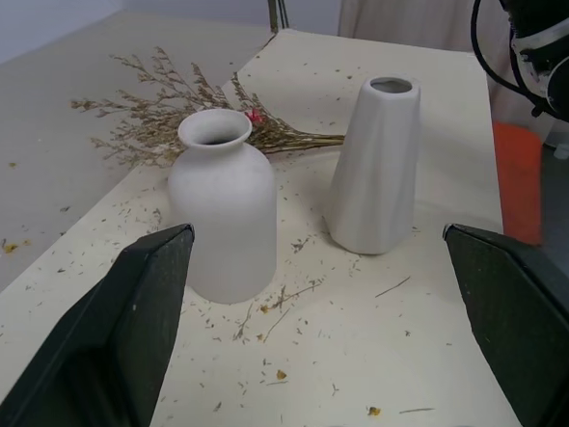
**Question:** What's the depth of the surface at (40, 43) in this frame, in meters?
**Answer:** 0.698

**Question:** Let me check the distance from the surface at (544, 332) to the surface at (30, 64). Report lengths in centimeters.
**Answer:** 79.0

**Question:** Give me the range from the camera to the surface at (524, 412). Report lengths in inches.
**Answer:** 2.8

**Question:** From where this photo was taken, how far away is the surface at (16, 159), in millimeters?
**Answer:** 432

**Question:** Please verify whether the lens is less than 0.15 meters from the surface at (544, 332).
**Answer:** Yep

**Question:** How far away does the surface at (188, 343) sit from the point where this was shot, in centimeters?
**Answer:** 27.6

